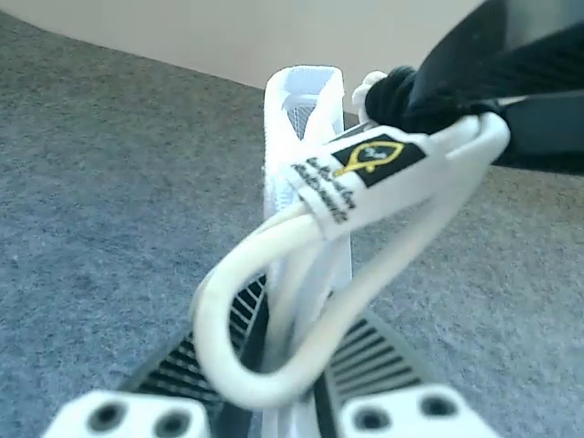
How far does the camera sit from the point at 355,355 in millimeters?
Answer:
The point at 355,355 sits about 95 millimetres away.
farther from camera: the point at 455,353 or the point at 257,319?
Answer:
It's the point at 455,353.
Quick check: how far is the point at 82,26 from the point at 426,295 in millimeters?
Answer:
Close to 522 millimetres.
